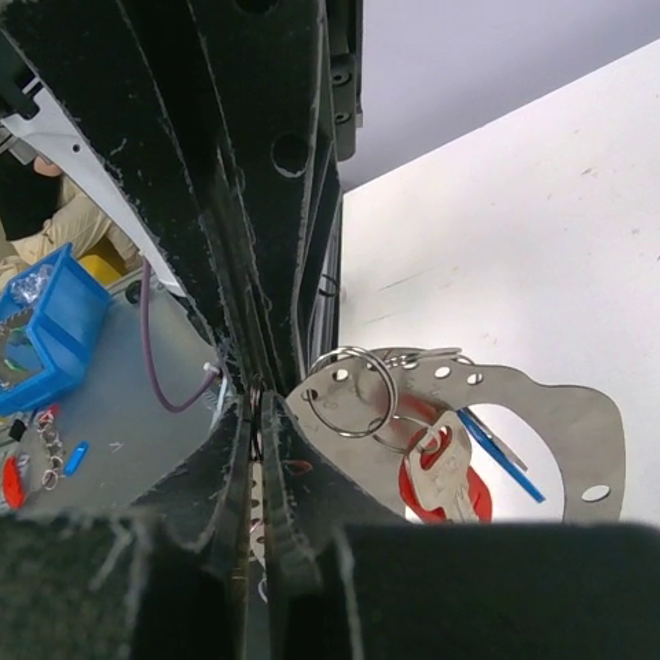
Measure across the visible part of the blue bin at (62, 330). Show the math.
Physical size ≈ 25.5 cm
Edges: (1, 414), (79, 265)
Size in the image = √((79 - 1)² + (414 - 265)²) = 168 px
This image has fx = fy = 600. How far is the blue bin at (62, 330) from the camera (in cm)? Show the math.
Depth = focal length · physical size / size in the image = 600 · 25.5 / 168 = 91.1 cm
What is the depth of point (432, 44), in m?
0.66
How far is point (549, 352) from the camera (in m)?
0.44
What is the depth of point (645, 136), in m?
0.52
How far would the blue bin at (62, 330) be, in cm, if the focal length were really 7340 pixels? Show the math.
Depth = focal length · physical size / size in the image = 7340 · 25.5 / 168 = 1114.1 cm
